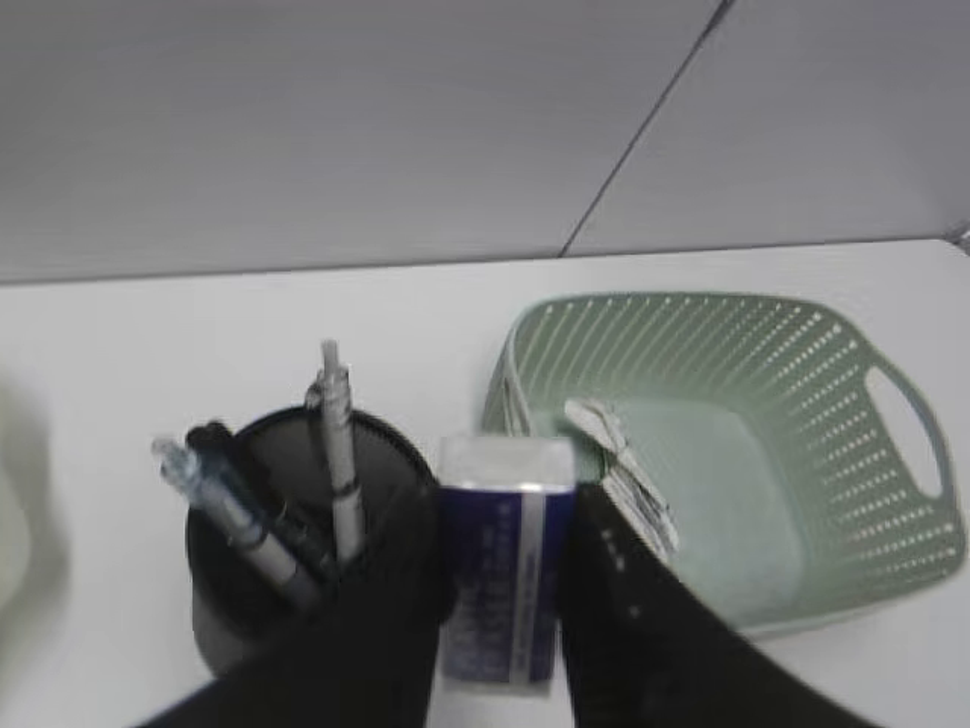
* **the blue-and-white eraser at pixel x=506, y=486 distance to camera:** 4 inches.
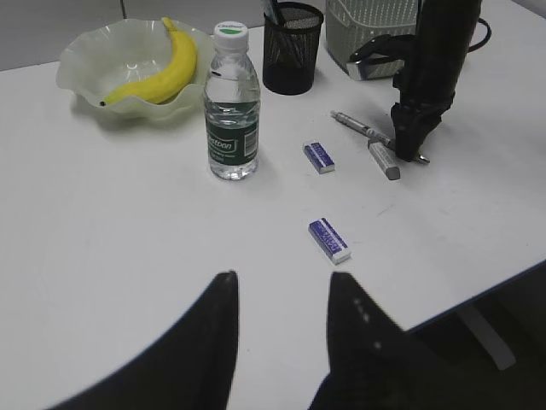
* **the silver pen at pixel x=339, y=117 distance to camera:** 23 inches.
